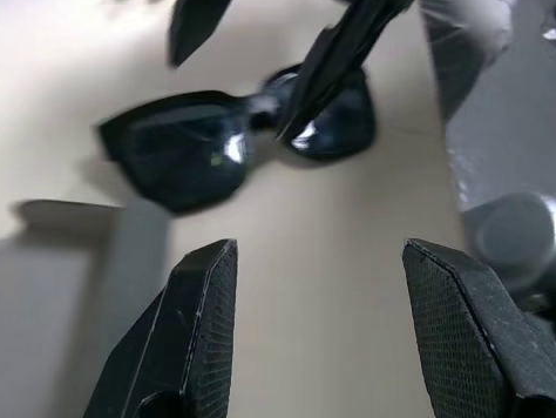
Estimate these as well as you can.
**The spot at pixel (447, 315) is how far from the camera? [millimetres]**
approx. 77 millimetres

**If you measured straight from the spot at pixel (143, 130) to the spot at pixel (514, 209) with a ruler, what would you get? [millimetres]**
approx. 301 millimetres

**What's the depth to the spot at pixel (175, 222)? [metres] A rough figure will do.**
approx. 0.20 metres

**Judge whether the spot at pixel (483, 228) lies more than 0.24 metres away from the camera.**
yep

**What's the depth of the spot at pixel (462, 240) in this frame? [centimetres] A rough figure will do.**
approx. 21 centimetres

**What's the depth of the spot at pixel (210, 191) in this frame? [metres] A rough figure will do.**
approx. 0.21 metres

